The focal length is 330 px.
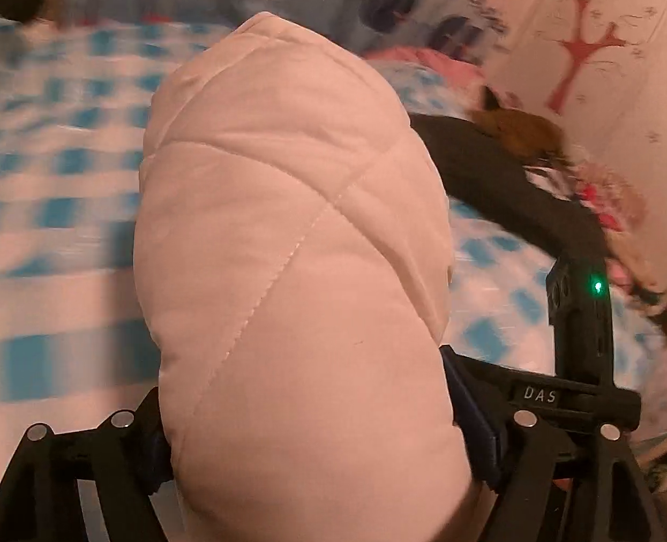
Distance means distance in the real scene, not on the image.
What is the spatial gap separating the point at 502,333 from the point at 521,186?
1.551 feet

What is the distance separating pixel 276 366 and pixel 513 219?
2.301 feet

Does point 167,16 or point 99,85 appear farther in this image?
point 167,16

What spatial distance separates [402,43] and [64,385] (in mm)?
1409

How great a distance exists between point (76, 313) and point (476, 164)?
0.77m

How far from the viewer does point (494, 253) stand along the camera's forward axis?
524mm

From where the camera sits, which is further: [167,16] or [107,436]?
[167,16]

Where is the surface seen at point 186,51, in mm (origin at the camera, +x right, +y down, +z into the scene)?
(-302, -458, 529)

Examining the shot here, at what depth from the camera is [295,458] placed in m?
0.06

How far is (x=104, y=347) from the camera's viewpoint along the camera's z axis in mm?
210

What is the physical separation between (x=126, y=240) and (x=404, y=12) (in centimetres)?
122.3

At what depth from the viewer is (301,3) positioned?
759 mm

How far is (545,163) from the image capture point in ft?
3.39

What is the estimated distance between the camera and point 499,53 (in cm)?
119.5

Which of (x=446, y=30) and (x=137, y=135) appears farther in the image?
(x=446, y=30)

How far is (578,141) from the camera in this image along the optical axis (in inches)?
43.93

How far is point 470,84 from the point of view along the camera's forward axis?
114.7 cm

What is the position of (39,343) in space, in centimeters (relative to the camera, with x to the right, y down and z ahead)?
(-23.1, 5.9, 18.0)

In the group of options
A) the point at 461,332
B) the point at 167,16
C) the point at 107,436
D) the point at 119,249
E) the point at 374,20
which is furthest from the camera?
the point at 374,20

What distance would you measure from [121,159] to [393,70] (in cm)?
91.9

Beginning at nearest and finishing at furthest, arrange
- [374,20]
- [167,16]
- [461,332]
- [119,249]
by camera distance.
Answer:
[119,249] → [461,332] → [167,16] → [374,20]

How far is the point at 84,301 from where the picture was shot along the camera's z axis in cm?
22.1

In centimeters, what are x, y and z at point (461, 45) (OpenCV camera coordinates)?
(57.4, -98.2, 112.7)
